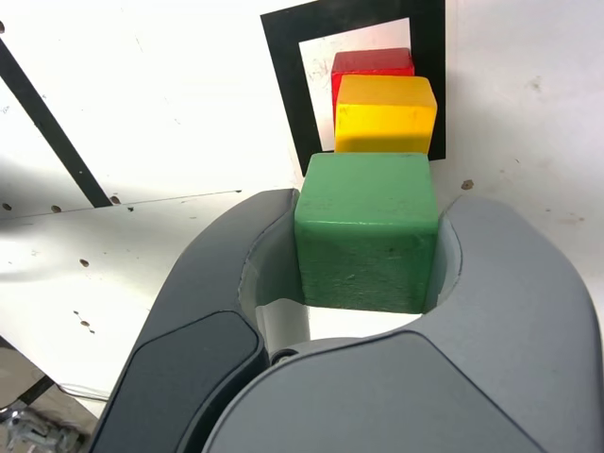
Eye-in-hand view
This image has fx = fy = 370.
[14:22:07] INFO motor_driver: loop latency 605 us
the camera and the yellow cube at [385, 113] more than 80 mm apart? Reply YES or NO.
YES.
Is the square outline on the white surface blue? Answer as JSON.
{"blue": false, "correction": "The square outline is black."}
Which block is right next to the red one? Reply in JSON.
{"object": "yellow block", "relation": "next to", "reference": "red block"}
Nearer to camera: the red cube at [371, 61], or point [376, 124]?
Point [376, 124].
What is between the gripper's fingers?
A green block
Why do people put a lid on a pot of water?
A lid traps heat, so the water boils faster.
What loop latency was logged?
The logged loop latency was 605 us.
